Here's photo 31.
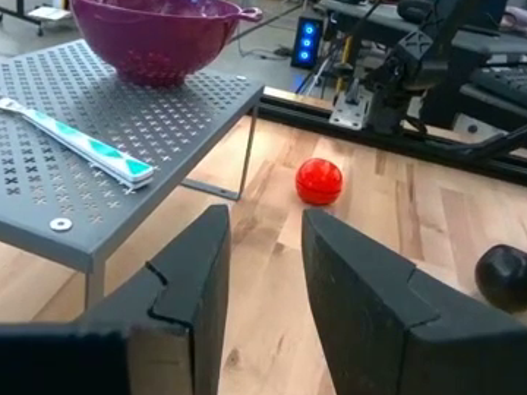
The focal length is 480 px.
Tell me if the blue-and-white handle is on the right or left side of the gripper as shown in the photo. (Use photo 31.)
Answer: left
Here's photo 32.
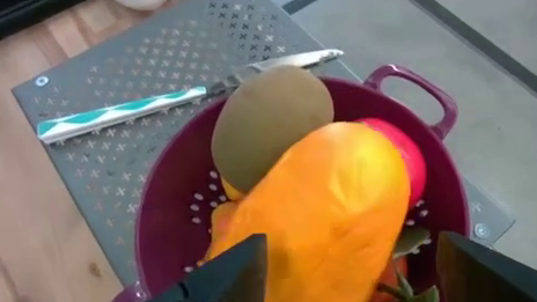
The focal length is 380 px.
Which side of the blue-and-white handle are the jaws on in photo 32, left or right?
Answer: right
